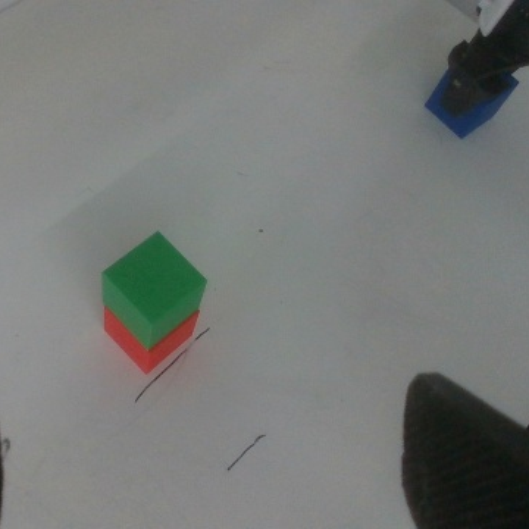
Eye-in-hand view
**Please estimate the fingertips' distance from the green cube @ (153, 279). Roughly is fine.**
around 0.30 m

